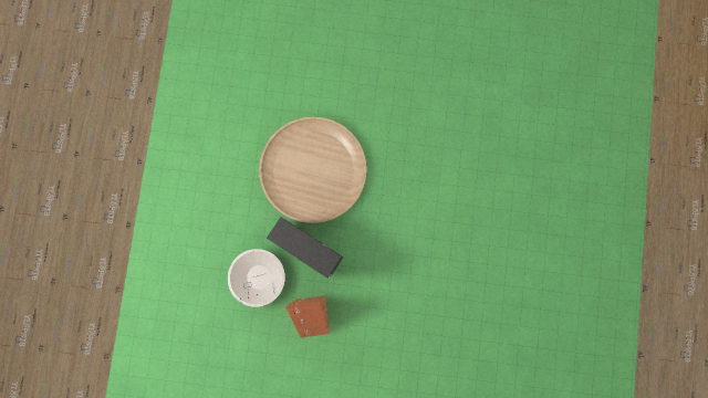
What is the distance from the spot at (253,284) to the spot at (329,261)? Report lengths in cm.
21.4 cm
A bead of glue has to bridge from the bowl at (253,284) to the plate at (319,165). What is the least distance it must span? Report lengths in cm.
7.2 cm
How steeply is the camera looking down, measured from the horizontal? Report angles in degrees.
83 deg
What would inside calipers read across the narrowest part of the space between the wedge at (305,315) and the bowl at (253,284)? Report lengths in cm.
2.8 cm
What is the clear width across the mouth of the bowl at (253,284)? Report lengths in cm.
9.4 cm
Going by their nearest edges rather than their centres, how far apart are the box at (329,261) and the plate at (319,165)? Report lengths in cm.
0.7 cm
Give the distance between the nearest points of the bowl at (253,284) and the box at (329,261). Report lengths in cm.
2.4 cm
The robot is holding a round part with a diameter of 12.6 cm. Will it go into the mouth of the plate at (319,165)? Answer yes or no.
Yes
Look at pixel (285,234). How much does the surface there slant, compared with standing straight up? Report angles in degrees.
90 deg
